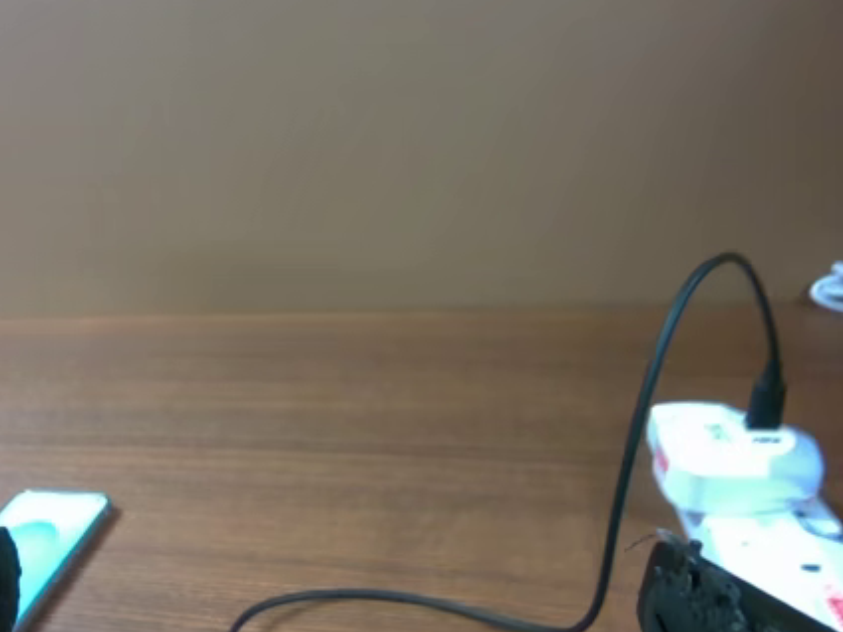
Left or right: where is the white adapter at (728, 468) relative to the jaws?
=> right
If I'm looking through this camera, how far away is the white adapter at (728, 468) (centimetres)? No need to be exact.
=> 31
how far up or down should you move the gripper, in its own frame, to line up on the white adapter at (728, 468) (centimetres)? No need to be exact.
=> 11 down
